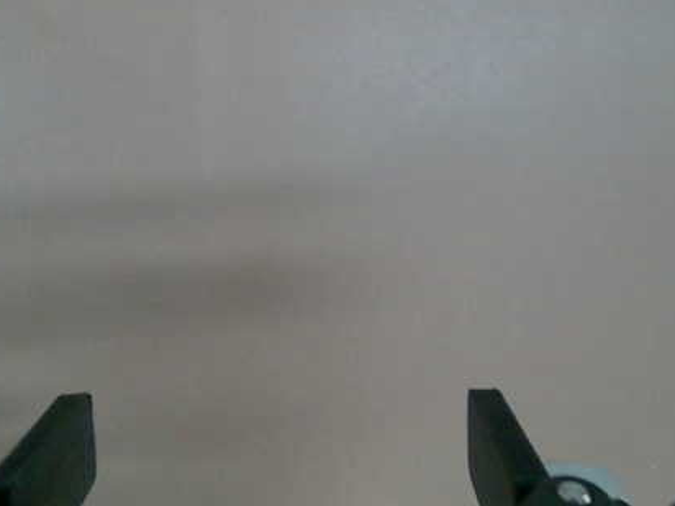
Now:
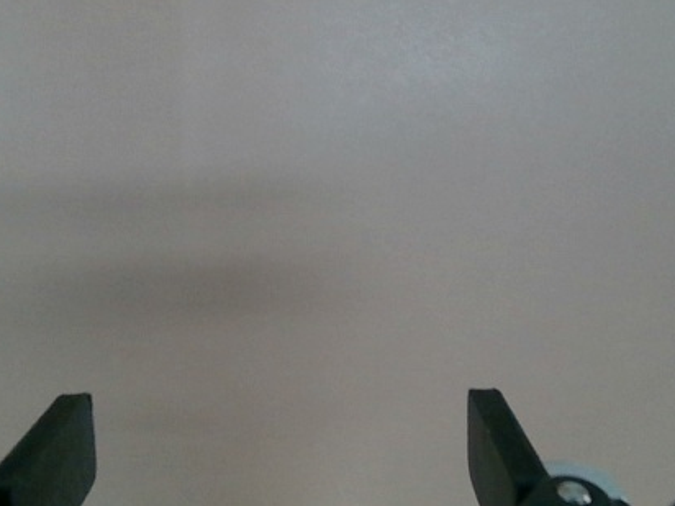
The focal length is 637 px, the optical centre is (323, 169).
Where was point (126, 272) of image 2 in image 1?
[153, 305]
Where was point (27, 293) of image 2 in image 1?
[60, 328]
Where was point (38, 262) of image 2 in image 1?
[69, 298]
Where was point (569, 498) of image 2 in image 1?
on the gripper
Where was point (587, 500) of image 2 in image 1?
on the gripper
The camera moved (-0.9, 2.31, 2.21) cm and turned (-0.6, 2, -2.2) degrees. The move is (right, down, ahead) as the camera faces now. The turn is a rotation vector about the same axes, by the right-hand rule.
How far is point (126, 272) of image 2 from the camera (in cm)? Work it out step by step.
Same point in image 1: (153, 305)
Lens distortion: small
Without the rotation = (153, 305) rotated by (0.6, -2, 2.2) degrees = (124, 292)
Shift in y = 292 - 272 = 20 px
Pixels from centre = 292 - 169 = 123 px
Depth = (focal length × move down - pixels from centre × move ahead) / shift = (637 × 2.31 - 123 × 2.21) / 20 = (1471.47 - 271.83) / 20 = 1199.64 / 20 = 60.0 cm
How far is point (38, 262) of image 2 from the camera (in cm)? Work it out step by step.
Same point in image 1: (69, 298)
Lens distortion: small
Without the rotation = (69, 298) rotated by (0.6, -2, 2.2) degrees = (39, 283)
Shift in y = 283 - 262 = 21 px
Pixels from centre = 283 - 169 = 114 px
Depth = (focal length × move down - pixels from centre × move ahead) / shift = (637 × 2.31 - 114 × 2.21) / 21 = (1471.47 - 251.94) / 21 = 1219.53 / 21 = 58.1 cm
